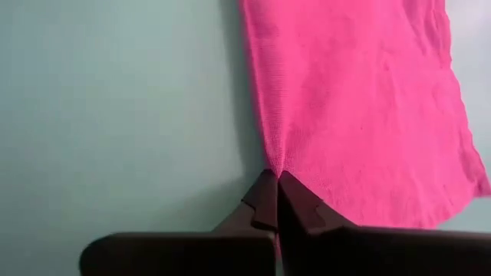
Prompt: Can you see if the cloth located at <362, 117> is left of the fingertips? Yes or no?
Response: No.

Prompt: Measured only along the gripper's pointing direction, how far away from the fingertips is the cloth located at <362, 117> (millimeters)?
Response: About 47 millimeters, forward only.

